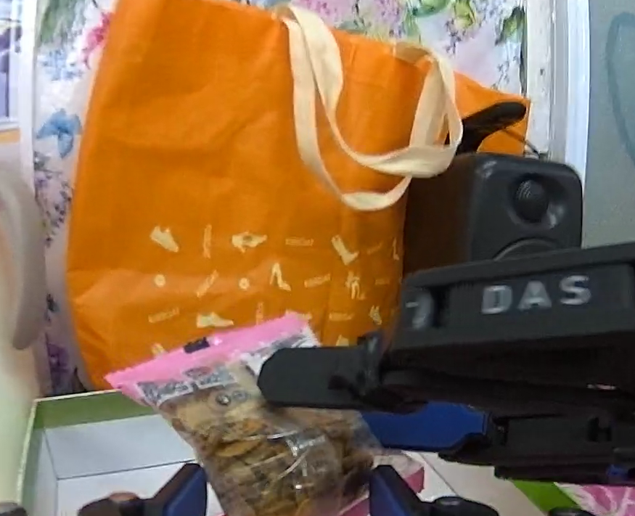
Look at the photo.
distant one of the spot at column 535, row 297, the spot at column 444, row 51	The spot at column 444, row 51
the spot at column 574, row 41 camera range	20.8 inches
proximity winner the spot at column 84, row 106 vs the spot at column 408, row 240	The spot at column 84, row 106
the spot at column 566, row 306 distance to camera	3.3 inches
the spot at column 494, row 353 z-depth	3.7 inches
